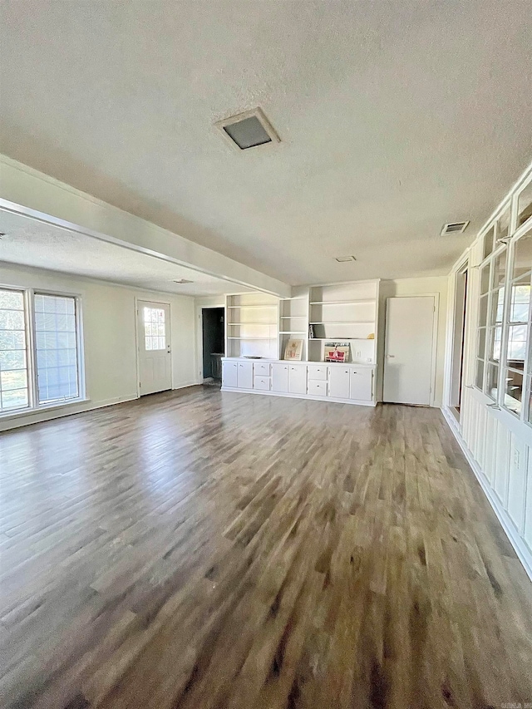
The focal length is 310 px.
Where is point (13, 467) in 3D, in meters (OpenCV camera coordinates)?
(-2.71, 1.21, 3.29)

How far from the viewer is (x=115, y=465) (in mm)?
3371

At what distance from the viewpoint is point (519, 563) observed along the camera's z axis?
76.2 inches

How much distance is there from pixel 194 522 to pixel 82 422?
3583mm

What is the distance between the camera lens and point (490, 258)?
2.97 metres

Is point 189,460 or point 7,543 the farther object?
point 189,460

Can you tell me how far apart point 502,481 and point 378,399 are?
4012 millimetres

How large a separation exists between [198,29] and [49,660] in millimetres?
2626

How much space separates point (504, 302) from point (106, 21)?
3.01 metres

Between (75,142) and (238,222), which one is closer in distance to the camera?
(75,142)

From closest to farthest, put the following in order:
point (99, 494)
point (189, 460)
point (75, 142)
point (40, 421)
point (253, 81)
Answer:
point (253, 81)
point (75, 142)
point (99, 494)
point (189, 460)
point (40, 421)

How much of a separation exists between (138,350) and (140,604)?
5826 millimetres

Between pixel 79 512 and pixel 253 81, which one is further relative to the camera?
pixel 79 512

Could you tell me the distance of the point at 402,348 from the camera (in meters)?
6.19

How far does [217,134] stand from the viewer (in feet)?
5.42

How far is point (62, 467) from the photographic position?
10.8ft

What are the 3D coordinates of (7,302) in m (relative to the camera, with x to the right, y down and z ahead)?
(-3.93, -0.80, 4.64)

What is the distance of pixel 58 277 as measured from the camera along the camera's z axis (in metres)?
5.19

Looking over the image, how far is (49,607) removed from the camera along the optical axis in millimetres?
1623

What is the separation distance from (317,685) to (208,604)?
65cm

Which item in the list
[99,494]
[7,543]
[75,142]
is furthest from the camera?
[99,494]

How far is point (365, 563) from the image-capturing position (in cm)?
192

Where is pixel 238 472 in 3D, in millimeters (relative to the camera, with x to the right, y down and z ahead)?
(-290, 1230, 3186)
